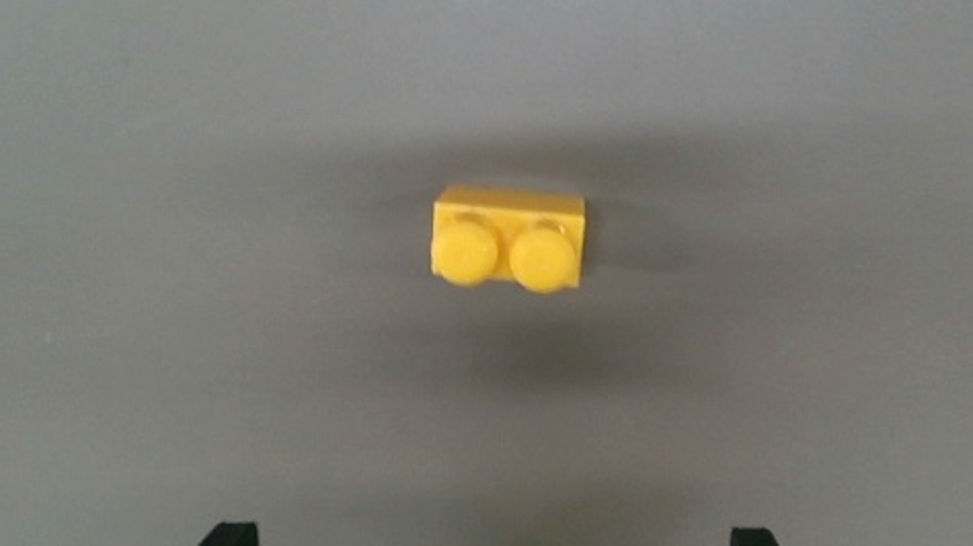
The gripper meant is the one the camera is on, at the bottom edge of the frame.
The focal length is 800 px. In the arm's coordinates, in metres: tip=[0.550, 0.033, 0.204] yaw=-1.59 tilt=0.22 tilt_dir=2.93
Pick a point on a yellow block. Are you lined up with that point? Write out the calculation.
Yellow block: at (503, 235)
Spot straight below the gripper: (538, 276)
Error right in the picture ≈ -0.014 m
Error up in the picture ≈ 0.014 m
Picture right, in the arm's axes = (cos(yaw), sin(yaw)) = (cos(-1.59), sin(-1.59)) = (-0.019, -1.000)
Picture up, in the arm's axes = (-sin(yaw), cos(yaw)) = (1.000, -0.019)
Move = error right × picture right + error up × picture up = -0.014 × (-0.019, -1.000) + 0.014 × (1.000, -0.019) = (0.014, 0.014) m
Goal = tip + move = (0.550, 0.033) + (0.014, 0.014) = (0.564, 0.047) m
Distance to move = √(0.014² + 0.014²) = 0.01980 m
Lined up (within 0.02 m)? 0.01980 < 0.02, so yes
